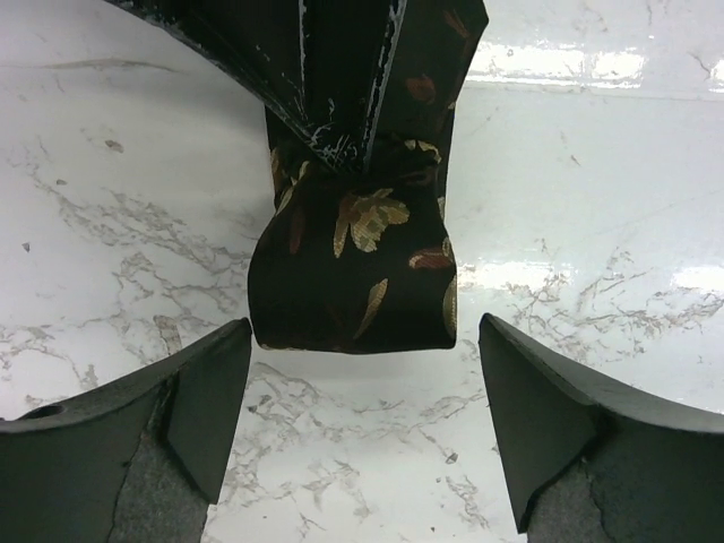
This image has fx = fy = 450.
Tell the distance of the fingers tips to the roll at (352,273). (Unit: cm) 2.7
